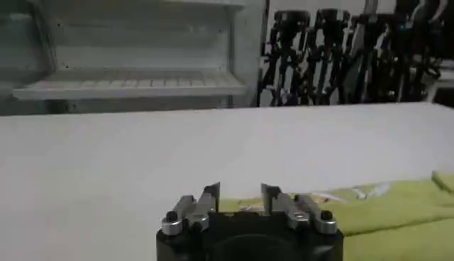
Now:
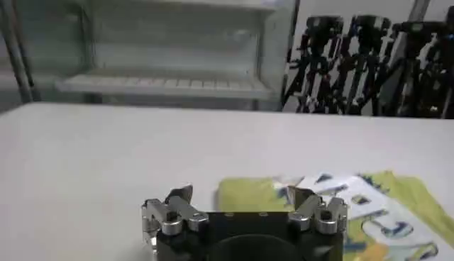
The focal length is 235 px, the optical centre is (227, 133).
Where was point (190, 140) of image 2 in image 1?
[181, 141]
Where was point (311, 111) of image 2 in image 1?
[284, 103]
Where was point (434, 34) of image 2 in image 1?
[386, 25]
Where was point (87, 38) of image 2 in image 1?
[44, 40]
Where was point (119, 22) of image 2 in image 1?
[80, 21]
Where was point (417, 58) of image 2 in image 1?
[374, 47]
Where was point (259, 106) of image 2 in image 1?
[234, 101]
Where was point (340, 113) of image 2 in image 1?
[311, 102]
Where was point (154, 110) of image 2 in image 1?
[137, 114]
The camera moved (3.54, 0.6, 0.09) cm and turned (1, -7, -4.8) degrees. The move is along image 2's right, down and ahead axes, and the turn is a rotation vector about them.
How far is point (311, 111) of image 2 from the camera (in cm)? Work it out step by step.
Match in image 1: (284, 103)
Lens distortion: small
Corrected for the turn = (284, 103) rotated by (-1, 7, 4.8) degrees = (318, 112)
Disparity in x = 318 - 311 = 7 px, too small to triangulate
Depth by eye ≈ 114.3 cm
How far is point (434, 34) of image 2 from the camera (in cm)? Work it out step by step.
Match in image 1: (386, 25)
Lens distortion: small
Corrected for the turn = (386, 25) rotated by (-1, 7, 4.8) degrees = (440, 36)
Disparity in x = 440 - 434 = 6 px, too small to triangulate
Depth by eye ≈ 113.0 cm
